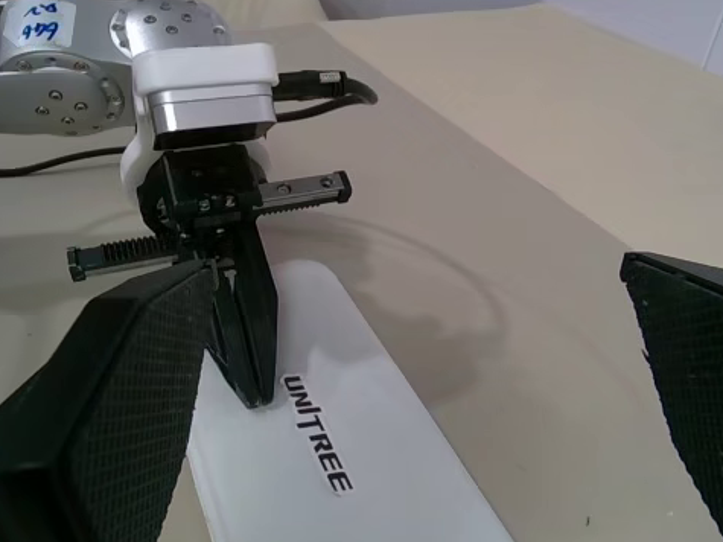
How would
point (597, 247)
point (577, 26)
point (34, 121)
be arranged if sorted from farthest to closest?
point (577, 26) > point (597, 247) > point (34, 121)

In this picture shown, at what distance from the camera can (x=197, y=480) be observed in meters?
0.228

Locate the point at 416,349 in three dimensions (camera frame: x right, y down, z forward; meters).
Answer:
(0.027, 0.037, 0.290)

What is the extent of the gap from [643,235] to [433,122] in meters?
0.212

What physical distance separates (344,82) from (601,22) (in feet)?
2.146

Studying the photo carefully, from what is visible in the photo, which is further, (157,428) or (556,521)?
(556,521)

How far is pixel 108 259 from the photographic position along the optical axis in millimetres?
270

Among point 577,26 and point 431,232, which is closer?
point 431,232

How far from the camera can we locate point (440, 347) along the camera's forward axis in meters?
0.292

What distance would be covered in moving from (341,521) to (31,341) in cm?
18.6

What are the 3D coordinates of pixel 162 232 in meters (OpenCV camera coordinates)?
(-0.088, -0.017, 0.268)

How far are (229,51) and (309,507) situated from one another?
166 mm

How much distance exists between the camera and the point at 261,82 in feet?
0.716

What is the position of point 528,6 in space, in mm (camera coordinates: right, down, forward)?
(248, -391, 864)

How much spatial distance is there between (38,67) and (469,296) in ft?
0.765

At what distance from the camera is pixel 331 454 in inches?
9.20

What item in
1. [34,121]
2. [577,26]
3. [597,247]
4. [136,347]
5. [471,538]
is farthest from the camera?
[577,26]

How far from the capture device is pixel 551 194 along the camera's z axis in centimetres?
43.5

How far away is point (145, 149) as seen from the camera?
0.242m

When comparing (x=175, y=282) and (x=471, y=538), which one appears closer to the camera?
(x=175, y=282)

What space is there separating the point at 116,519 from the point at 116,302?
26mm

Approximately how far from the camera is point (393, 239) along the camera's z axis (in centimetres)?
37.1

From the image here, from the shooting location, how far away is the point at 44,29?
0.258 m
